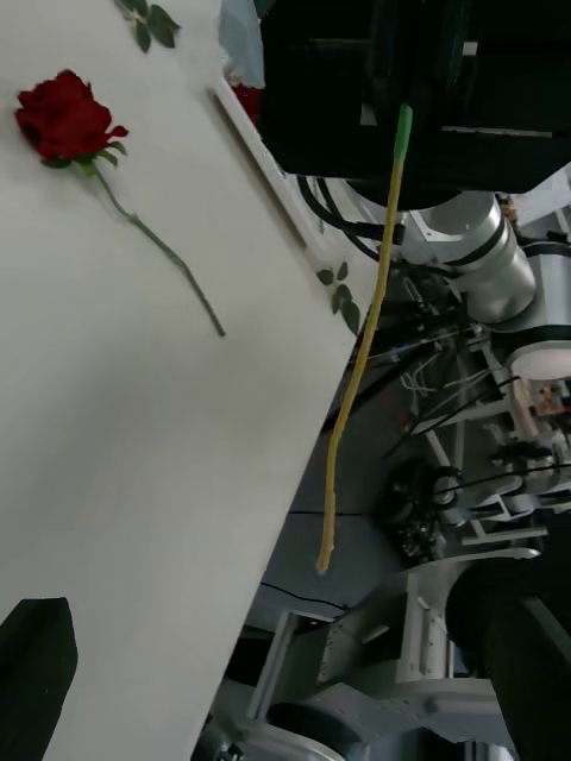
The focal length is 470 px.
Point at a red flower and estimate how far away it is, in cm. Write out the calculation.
Pixel: (64, 114)
Opposite edges: (34, 146), (93, 97)
Size in the image = sqrt((93 - 34)^2 + (146 - 97)^2) = 77 px
Actual size ≈ 7.0 cm
Depth = focal length * actual size / size in the image = 470 * 7.0 / 77 = 42.7 cm
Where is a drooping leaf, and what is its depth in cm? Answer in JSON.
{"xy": [324, 276], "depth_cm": 86.3}
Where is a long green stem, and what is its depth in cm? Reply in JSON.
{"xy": [136, 220], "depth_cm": 50.4}
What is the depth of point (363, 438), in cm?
252.7
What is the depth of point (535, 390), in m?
2.944
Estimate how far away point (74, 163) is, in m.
0.459
